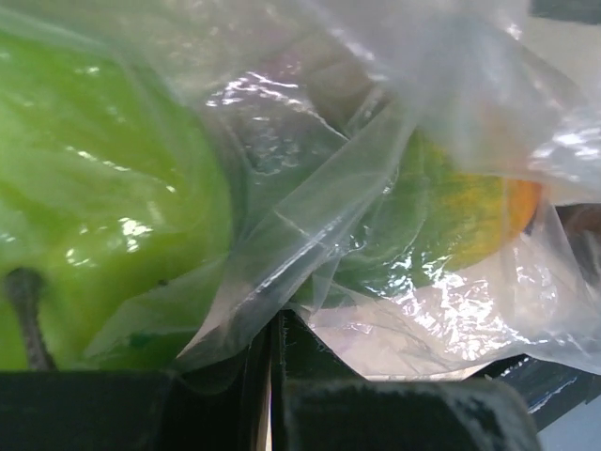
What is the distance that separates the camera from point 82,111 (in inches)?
3.51

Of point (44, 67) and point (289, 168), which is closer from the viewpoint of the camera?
point (44, 67)

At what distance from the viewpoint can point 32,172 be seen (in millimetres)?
87

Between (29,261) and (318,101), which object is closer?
(29,261)

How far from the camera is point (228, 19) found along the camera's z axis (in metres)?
0.109

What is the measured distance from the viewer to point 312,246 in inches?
5.08

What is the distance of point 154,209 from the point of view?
0.319ft

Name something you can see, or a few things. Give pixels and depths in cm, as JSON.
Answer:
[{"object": "green stemmed fruit", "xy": [32, 188], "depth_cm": 8.8}]

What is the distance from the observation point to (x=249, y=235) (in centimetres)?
12.1

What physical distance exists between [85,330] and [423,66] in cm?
13.0

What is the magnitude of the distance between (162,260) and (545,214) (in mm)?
146

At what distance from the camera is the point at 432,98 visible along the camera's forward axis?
0.140m

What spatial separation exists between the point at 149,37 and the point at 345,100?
62 millimetres

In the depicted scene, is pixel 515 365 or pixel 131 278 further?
pixel 515 365

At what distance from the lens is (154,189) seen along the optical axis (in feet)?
0.317

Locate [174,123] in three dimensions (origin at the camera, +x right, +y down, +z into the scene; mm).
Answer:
(-31, -25, 99)

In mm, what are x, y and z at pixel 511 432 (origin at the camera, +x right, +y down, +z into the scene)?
(16, 16, 31)

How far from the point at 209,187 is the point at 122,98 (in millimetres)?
29
